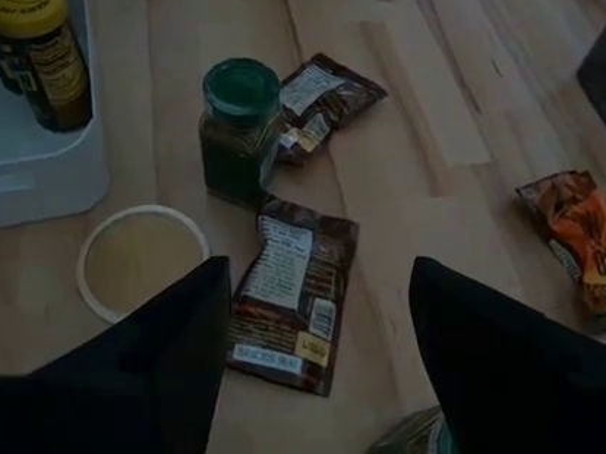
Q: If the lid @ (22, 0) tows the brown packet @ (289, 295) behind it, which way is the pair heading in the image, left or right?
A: Left.
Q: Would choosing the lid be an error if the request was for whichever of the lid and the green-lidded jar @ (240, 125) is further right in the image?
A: Yes.
